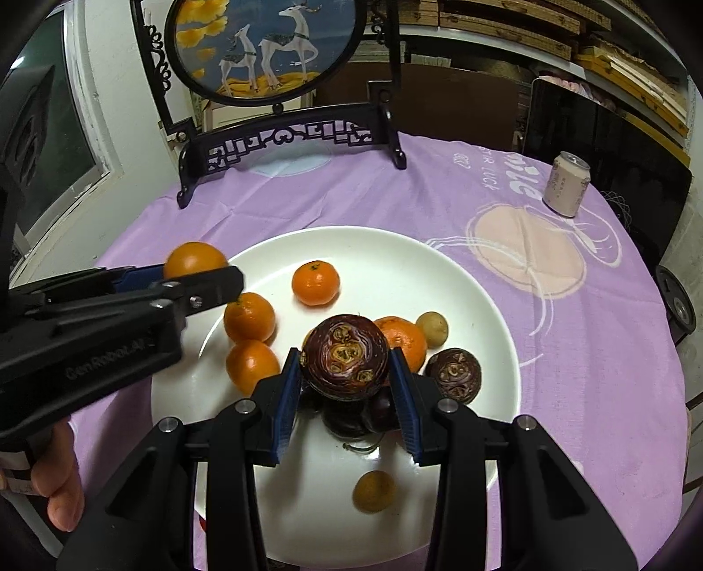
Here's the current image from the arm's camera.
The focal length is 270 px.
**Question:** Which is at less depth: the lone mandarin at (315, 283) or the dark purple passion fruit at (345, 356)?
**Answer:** The dark purple passion fruit.

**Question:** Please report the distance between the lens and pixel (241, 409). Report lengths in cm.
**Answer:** 7.2 cm.

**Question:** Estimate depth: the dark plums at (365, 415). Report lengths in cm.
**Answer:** 12.8 cm.

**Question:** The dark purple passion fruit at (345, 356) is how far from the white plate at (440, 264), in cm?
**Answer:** 13.5 cm.

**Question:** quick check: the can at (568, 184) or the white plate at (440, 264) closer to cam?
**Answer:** The white plate.

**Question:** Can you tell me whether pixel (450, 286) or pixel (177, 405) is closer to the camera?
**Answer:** Pixel (177, 405).

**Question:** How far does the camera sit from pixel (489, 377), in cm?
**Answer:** 15.6 cm.

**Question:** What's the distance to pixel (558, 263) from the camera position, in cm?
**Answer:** 23.9 cm.

